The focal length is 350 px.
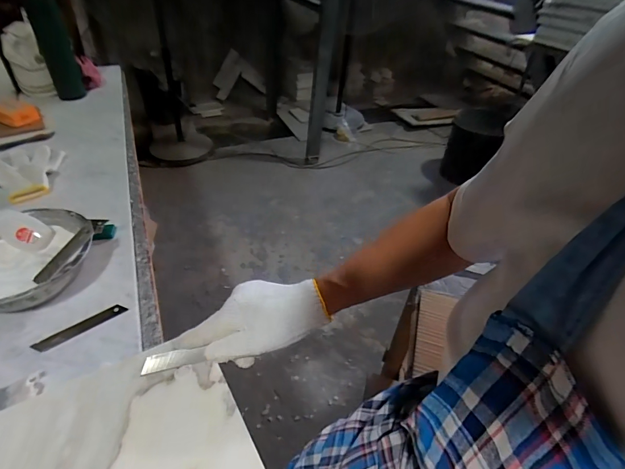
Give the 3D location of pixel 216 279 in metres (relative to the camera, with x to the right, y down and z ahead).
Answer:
(-0.436, 0.200, 1.551)

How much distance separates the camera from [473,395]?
0.188 m

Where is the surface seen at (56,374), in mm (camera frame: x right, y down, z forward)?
(-266, 145, 343)

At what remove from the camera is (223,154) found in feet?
7.961

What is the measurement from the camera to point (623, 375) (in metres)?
0.141

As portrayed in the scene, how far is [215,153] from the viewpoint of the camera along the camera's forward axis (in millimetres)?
2398

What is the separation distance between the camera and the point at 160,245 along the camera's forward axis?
1515mm

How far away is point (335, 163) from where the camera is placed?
2.446 m

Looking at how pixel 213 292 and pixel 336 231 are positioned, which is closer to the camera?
pixel 213 292

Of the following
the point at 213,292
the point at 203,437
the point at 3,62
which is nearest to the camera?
the point at 203,437

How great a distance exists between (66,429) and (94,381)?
0.156 feet

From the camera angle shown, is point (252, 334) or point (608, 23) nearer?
point (608, 23)

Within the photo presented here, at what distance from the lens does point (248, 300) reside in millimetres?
350

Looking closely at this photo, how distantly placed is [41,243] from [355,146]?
236.5cm

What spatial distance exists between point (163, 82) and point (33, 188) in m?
2.208

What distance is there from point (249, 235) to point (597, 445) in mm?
1652

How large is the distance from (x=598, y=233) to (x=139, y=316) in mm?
431

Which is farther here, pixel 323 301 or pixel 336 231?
pixel 336 231

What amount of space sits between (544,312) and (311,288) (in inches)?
8.72

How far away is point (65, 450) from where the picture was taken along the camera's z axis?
289 mm

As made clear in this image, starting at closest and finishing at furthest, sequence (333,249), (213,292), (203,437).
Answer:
(203,437) → (213,292) → (333,249)

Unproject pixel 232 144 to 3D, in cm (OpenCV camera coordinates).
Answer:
(-58.6, -64.0, 248.7)

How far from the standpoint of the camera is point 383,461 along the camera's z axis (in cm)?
32.5
